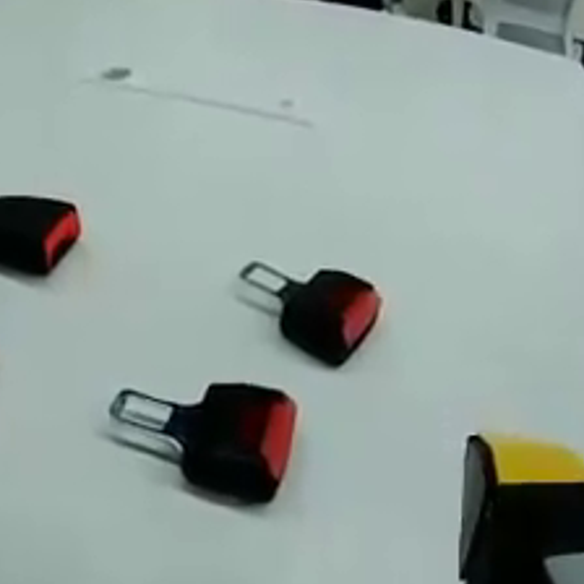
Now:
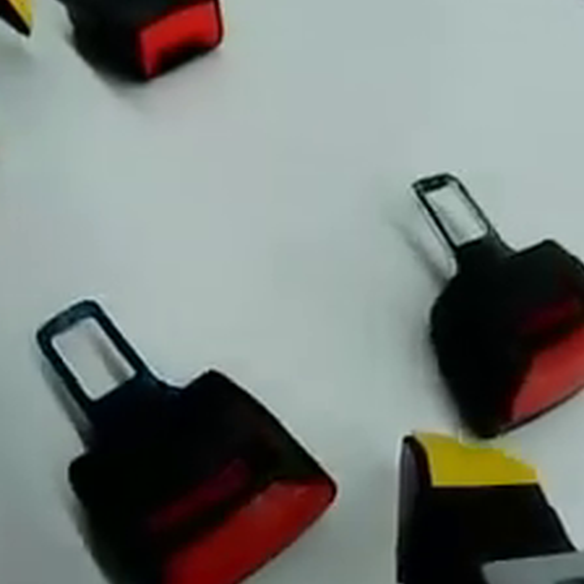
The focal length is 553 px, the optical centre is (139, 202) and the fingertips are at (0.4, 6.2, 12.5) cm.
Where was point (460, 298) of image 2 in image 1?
[292, 312]
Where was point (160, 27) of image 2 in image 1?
[52, 235]
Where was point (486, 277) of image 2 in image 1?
[301, 297]
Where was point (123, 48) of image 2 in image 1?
[27, 254]
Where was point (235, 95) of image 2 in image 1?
[105, 263]
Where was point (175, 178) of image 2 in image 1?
[107, 321]
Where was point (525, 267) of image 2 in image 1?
[316, 285]
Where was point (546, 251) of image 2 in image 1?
[322, 275]
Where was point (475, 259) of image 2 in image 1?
[290, 293]
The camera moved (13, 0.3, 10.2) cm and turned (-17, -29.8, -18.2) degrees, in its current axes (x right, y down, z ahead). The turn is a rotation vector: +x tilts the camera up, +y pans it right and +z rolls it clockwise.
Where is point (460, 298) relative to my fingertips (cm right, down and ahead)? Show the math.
In image 1: (292, 312)
Lens distortion: too large to triangulate
Estimated depth ≈ 13.8 cm
Right of the camera ≈ 9.2 cm
Down from the camera ≈ 2.8 cm
Offset = (right, down, depth) − fingertips = (9.2, 2.8, 13.8) − (0.4, 6.2, 12.5) = (8.8, -3.4, 1.3) cm
If I closed now, would that point be between the fingertips? no
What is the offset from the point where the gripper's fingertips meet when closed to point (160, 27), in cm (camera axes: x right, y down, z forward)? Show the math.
In image 1: (52, 235)
Lens distortion: small
With the camera's turn undone = (52, 235) rotated by (17, 29.8, 18.2) degrees = (371, 82)
Disparity in x = 371 − 160 = 211 px
Pixels from centre = 371 − 139 = 232 px
Depth = (focal length × move right − pixels from centre × move ahead) ÷ disparity = (553 × 13 − 232 × 10.2) ÷ 211 = (7189 − 2366.4) ÷ 211 = 4822.6 ÷ 211 = 22.9 cm
Right of the camera ≈ 0.9 cm
Down from the camera ≈ -7.5 cm
Offset = (right, down, depth) − fingertips = (0.9, -7.5, 22.9) − (0.4, 6.2, 12.5) = (0.5, -13.7, 10.4) cm
If I closed now, would that point be between the fingertips? no
